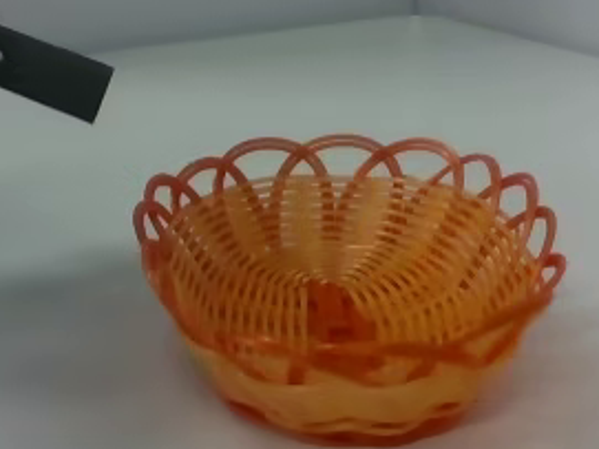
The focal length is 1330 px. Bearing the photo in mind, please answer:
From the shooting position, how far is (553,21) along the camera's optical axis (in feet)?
2.98

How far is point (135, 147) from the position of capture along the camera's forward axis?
69.5 centimetres

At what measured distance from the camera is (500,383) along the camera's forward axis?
41.7cm

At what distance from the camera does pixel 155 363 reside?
0.44m

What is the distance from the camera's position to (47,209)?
59.9 cm

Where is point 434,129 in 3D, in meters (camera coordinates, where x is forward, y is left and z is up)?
(0.711, -0.071, 0.050)

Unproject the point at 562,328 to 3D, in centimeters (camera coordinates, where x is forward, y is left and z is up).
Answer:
(45.7, -8.8, -3.5)

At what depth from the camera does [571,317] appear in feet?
1.52

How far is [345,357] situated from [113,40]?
2.071ft

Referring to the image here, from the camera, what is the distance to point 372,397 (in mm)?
362

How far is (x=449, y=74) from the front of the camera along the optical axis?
0.84 m

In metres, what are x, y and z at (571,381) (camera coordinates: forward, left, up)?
(0.418, -0.083, -0.048)

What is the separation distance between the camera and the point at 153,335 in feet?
1.51
